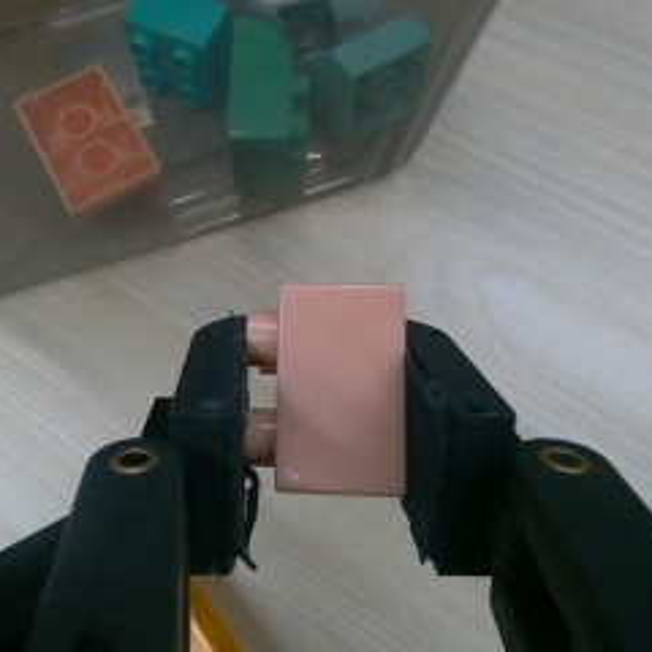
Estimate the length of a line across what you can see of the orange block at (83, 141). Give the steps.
True span: about 2.2 cm
Edges: (45, 161), (130, 118)
Apparent span = sqrt((130 - 45)^2 + (161 - 118)^2) = 95 px
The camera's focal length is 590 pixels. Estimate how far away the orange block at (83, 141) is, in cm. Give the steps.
Distance = focal length * true span / apparent span = 590 * 2.2 / 95 = 13.7 cm
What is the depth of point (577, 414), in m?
0.186
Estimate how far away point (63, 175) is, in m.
0.143
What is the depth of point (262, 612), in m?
0.172
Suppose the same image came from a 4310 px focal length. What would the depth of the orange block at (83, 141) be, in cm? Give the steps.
Distance = focal length * true span / apparent span = 4310 * 2.2 / 95 = 99.8 cm
